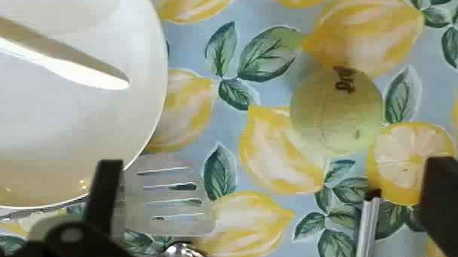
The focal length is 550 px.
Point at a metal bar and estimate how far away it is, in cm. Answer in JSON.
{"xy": [364, 246], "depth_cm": 48.0}
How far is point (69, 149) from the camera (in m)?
0.439
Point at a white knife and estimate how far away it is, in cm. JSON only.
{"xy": [25, 49], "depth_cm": 41.3}
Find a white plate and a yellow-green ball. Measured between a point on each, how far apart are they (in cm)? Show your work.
White plate: at (3, 149), depth ≈ 44.5 cm
Yellow-green ball: at (335, 111), depth ≈ 41.2 cm
Gap across the image ≈ 25.9 cm
Depth gap = 44.5 − 41.2 = 3.3 cm
Total distance = √(gap across the image² + depth gap²) = √(25.9² + 3.3²) = 26.1 cm
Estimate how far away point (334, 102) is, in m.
0.413
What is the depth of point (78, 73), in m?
0.422
